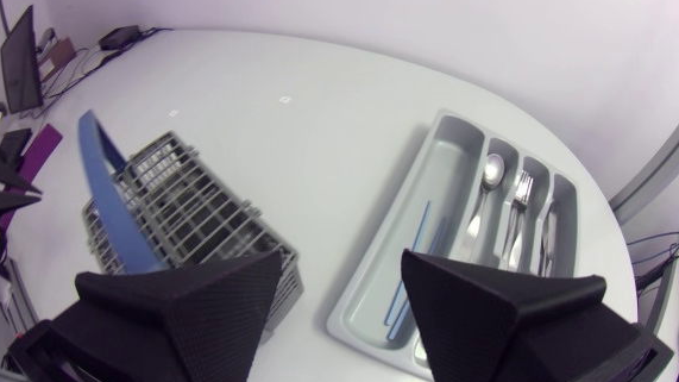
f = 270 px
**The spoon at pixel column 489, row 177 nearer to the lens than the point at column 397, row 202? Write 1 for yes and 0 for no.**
0

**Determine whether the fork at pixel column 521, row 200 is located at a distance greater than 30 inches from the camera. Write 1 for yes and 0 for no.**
0

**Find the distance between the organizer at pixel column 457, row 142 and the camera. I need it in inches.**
The camera is 16.4 inches from the organizer at pixel column 457, row 142.

